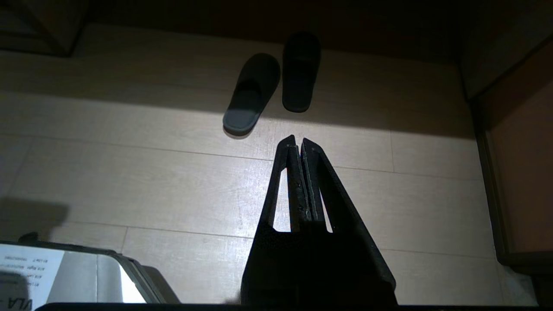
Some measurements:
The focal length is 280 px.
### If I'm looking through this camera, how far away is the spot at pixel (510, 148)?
67.5 cm

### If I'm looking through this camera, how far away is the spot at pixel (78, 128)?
70.9 cm

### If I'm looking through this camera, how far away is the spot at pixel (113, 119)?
72.5 cm

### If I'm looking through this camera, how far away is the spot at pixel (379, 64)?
84.7 cm

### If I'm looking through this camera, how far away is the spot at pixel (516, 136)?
66.2 cm

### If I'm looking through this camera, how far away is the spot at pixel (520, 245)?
62.0 cm

